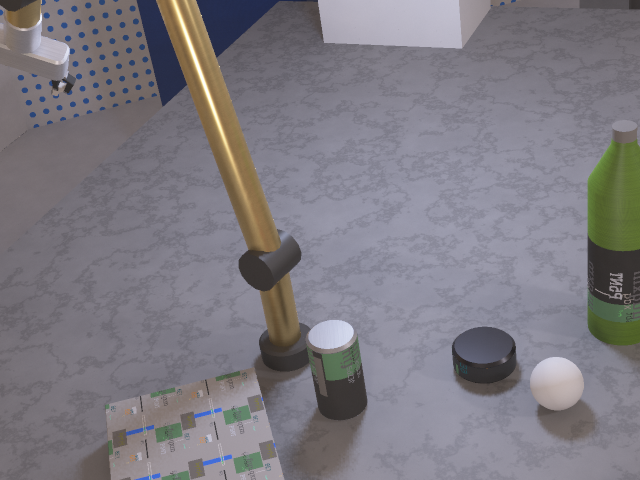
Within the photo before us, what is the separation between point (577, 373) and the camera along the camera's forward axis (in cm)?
131.7

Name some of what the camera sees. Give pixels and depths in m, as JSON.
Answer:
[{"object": "ball", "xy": [556, 383], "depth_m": 1.305}, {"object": "bottle", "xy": [615, 240], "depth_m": 1.340}]

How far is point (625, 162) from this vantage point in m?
1.298

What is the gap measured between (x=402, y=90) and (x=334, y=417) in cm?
97.1

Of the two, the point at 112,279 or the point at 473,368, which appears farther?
the point at 112,279

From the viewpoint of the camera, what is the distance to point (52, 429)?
4.754ft

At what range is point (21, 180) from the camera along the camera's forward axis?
3474mm

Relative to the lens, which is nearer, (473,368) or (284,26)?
(473,368)

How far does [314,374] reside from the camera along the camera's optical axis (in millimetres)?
1354

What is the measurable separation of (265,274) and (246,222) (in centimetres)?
7.4

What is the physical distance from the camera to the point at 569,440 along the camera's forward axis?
1.299m

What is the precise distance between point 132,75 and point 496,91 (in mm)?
2014

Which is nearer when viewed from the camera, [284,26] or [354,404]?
[354,404]

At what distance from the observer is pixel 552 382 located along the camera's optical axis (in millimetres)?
1306

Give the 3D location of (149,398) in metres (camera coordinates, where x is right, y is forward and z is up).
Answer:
(-0.223, 1.386, -0.207)

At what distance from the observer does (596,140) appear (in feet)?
6.214

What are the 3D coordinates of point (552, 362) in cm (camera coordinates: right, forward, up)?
(29.0, 132.2, -15.3)

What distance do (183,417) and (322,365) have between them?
19.0 cm
